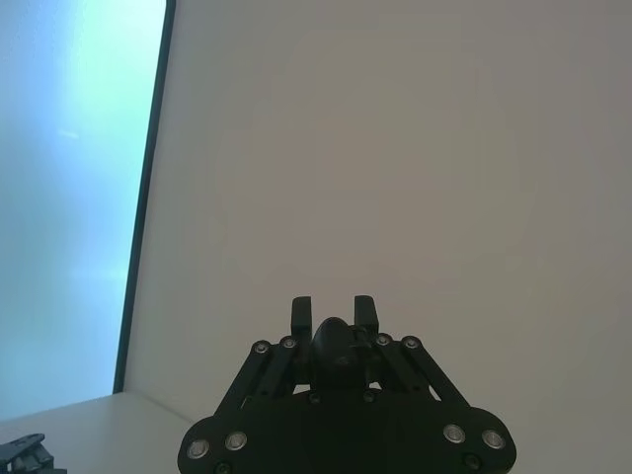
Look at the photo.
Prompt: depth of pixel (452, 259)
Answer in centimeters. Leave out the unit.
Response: 57.3

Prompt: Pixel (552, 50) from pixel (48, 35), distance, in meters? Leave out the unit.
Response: 1.357

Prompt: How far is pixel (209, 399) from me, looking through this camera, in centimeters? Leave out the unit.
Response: 83.6

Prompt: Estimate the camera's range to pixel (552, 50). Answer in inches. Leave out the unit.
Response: 20.2

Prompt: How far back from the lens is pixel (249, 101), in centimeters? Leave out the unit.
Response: 80.8

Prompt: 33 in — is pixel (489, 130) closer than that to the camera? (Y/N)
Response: Y

